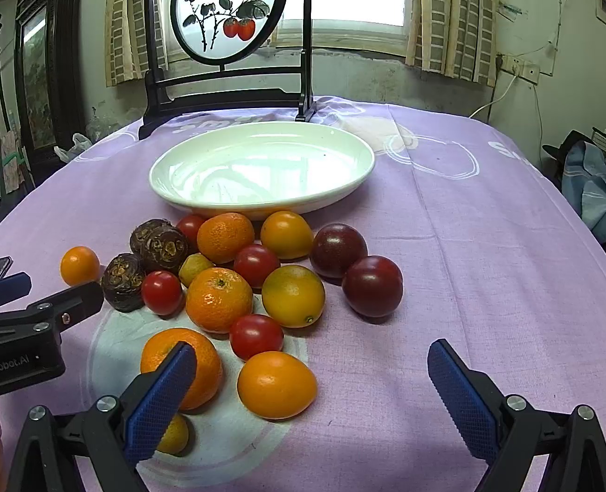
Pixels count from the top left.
Give an estimate of the distance between pixel x=397, y=233 and pixel x=521, y=262. (Unit: millimetres) Reply in plain English. Looks like 127 mm.
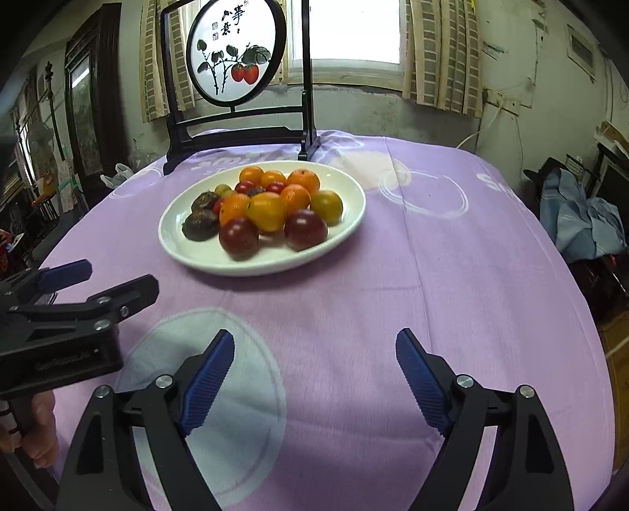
Give an estimate of the distance between pixel x=440, y=177 and pixel x=303, y=338. (Unit: millimetres) Reply in plain English. Looks like 370 mm.
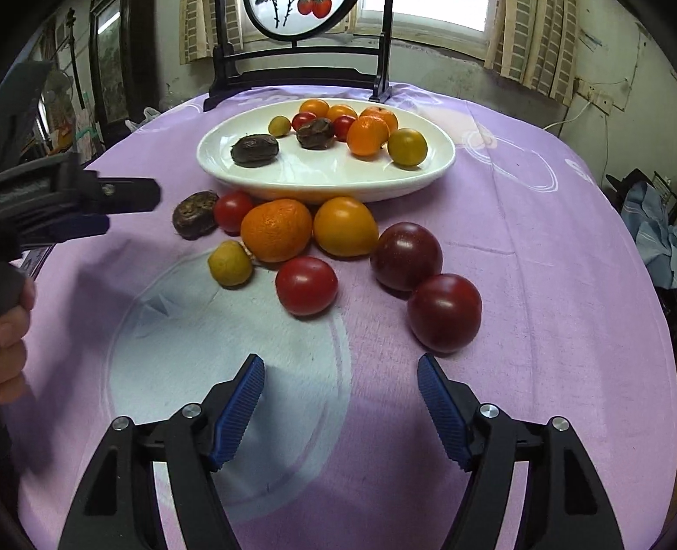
Give an estimate of the distance between pixel x=401, y=429 and pixel x=152, y=115. (Unit: millimetres) Reply in plain English. Looks like 1382 mm.
